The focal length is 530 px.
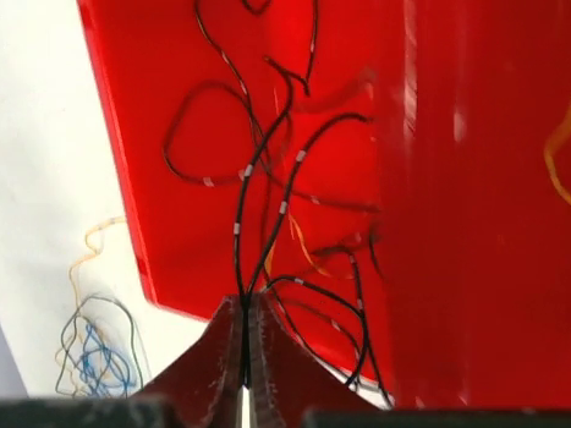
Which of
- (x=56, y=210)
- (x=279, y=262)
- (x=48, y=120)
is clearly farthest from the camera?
(x=56, y=210)

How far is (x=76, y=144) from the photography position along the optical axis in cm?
36.9

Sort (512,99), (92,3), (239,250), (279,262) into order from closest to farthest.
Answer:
(512,99) < (92,3) < (239,250) < (279,262)

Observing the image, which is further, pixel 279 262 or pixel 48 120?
pixel 48 120

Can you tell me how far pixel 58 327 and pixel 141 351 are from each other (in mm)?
168

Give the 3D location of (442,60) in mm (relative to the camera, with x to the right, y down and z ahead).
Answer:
(28, -28, 98)

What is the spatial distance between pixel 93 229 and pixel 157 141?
0.769 ft

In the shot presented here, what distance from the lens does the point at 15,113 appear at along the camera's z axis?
427mm

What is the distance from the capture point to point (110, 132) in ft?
0.587

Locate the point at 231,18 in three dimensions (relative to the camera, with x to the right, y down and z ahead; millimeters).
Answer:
(-21, -72, 194)

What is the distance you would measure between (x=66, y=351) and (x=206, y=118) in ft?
1.419

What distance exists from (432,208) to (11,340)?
28.33 inches

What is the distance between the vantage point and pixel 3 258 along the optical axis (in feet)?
1.918

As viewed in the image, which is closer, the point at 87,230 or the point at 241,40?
the point at 241,40

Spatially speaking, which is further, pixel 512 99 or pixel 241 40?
pixel 241 40

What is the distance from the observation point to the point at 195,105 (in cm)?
19.4

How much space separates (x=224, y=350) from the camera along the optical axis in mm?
97

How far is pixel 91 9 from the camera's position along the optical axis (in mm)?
160

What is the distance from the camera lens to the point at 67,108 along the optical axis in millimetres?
361

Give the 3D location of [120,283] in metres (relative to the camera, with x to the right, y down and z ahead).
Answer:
(-0.129, 0.053, 0.394)

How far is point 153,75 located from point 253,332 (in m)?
0.109

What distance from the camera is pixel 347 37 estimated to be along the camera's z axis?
7.54 inches

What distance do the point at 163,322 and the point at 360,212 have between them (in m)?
0.210
